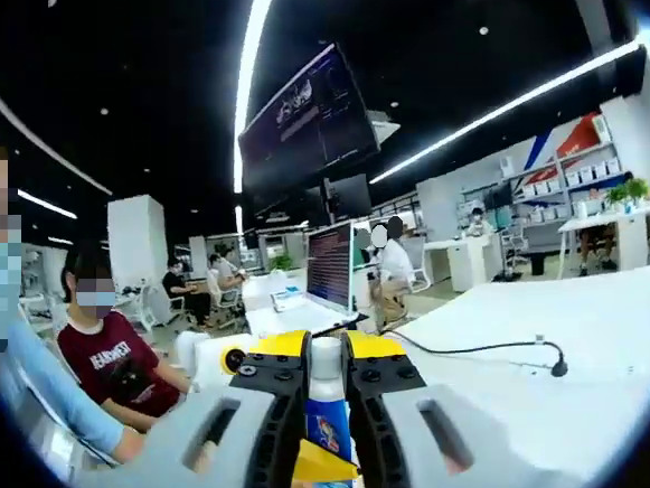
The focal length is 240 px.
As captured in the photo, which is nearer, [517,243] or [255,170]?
[255,170]

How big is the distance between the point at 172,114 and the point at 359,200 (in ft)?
8.34

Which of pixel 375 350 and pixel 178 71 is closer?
pixel 375 350

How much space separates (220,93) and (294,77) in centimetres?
221.3

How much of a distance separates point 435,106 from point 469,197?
271.2cm

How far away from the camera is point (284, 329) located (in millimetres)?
575

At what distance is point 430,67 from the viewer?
2036 millimetres

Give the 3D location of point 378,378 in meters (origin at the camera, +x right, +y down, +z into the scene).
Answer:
(0.018, 0.045, 0.068)

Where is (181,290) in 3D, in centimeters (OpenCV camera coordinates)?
(-246.1, 83.5, 349.8)

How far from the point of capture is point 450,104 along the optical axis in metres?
2.78

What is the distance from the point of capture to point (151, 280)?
3.52 metres

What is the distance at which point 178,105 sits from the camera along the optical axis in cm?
208.1

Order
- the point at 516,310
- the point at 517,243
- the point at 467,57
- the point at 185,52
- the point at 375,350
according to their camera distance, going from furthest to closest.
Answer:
the point at 517,243, the point at 467,57, the point at 185,52, the point at 516,310, the point at 375,350

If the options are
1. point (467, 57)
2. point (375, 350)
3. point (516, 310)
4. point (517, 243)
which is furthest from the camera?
point (517, 243)

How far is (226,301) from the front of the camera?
3.62 m

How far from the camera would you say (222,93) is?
6.972ft

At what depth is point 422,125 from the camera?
339.9 centimetres

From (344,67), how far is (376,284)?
2.25 metres

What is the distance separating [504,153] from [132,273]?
794.6 cm

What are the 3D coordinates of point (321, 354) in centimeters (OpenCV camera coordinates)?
(-0.1, 5.1, 10.0)

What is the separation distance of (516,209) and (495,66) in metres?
3.05

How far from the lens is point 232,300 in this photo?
3.61 metres

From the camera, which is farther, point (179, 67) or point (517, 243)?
point (517, 243)
